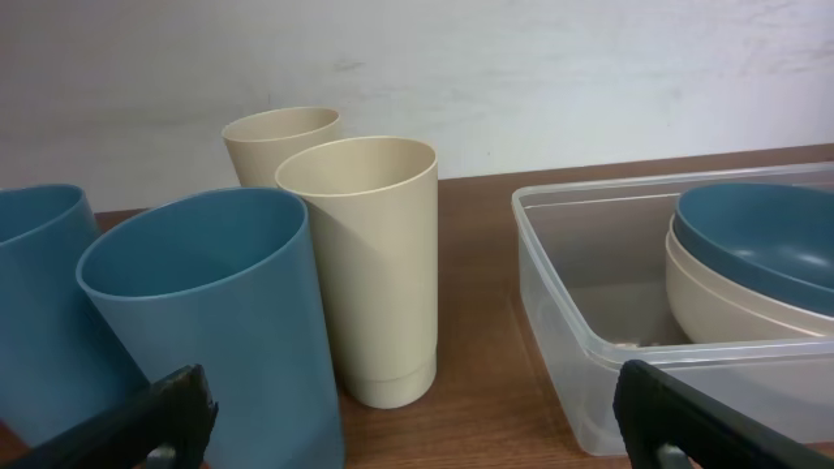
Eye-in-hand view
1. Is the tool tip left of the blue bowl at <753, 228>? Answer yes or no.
Yes.
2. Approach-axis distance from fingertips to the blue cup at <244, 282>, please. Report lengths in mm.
68 mm.
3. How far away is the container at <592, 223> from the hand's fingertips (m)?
0.306 m.
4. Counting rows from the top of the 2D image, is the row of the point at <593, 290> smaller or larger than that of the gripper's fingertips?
Smaller.
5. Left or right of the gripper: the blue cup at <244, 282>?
Left.
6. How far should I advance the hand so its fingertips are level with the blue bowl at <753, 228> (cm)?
24.5 cm.
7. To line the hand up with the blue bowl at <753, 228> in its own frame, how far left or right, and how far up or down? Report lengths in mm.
Right: 278 mm, down: 76 mm.
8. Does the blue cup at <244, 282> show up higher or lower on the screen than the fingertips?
Higher.
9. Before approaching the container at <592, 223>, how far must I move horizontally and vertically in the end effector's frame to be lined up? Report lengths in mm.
Right: 147 mm, down: 77 mm.
